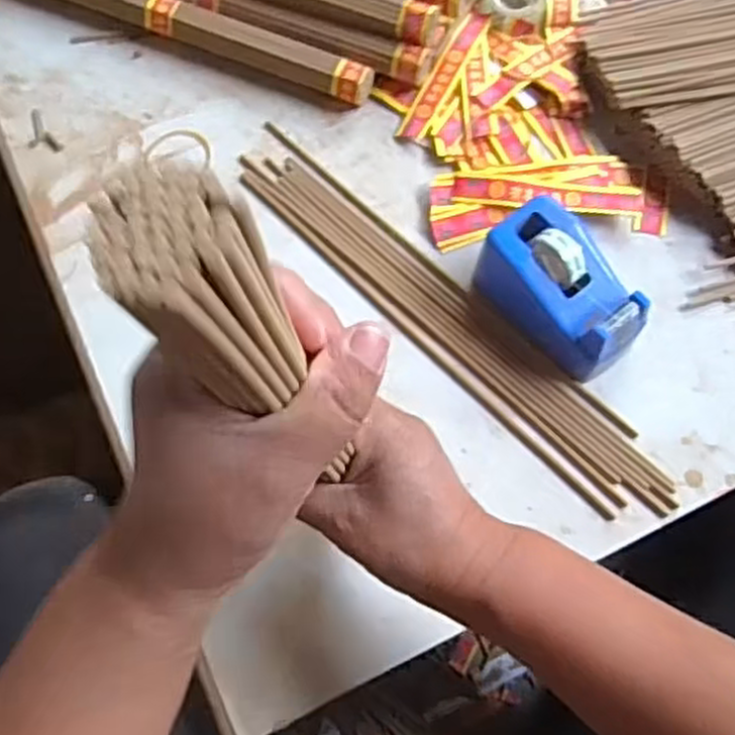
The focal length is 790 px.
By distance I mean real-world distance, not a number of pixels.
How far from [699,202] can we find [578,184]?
0.079 meters

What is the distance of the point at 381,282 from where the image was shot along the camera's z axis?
0.492m

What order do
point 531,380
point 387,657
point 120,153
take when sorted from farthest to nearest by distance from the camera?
point 120,153 → point 531,380 → point 387,657

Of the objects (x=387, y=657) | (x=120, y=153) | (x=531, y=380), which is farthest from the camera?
(x=120, y=153)

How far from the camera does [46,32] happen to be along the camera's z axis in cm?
57.0

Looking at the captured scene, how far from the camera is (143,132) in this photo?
53.8 centimetres

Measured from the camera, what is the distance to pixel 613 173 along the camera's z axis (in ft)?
1.697

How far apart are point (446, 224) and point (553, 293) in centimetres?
9.3

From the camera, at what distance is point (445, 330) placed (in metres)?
0.477

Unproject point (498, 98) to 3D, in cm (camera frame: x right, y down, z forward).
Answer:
(8.9, -18.3, 53.3)

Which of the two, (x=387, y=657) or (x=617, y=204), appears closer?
(x=387, y=657)

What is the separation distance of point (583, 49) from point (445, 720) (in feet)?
2.030

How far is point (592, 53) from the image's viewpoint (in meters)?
0.526

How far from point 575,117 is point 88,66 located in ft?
1.130

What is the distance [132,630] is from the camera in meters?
0.245

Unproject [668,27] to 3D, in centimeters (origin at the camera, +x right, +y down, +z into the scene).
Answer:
(20.9, -23.6, 54.2)

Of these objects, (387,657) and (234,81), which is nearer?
(387,657)

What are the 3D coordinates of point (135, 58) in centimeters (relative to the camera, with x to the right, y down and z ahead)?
(-16.5, -22.1, 56.3)

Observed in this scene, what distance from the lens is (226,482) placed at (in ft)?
0.730

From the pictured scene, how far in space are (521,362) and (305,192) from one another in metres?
0.181

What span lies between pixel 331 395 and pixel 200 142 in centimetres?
36.9

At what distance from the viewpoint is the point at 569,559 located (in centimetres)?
33.6
